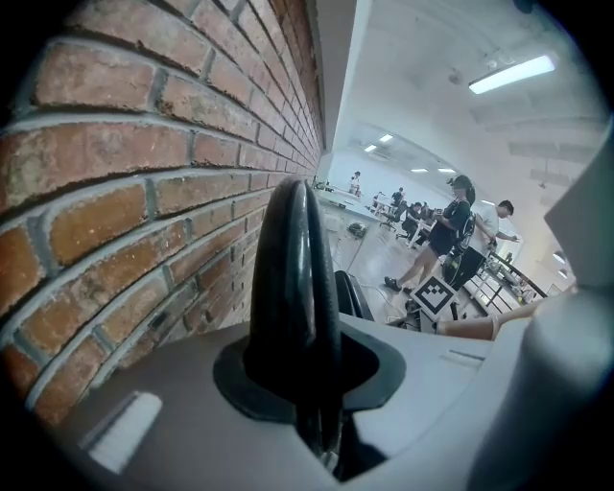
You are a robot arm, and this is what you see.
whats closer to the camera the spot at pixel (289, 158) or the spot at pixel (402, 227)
spot at pixel (289, 158)
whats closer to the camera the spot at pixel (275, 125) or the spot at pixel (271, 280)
spot at pixel (271, 280)
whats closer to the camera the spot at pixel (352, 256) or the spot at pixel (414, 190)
spot at pixel (352, 256)
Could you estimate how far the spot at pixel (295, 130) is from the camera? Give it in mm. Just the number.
524
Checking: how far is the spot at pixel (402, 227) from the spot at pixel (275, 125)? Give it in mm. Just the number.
4705
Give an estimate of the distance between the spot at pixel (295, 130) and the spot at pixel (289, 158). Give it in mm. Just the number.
124
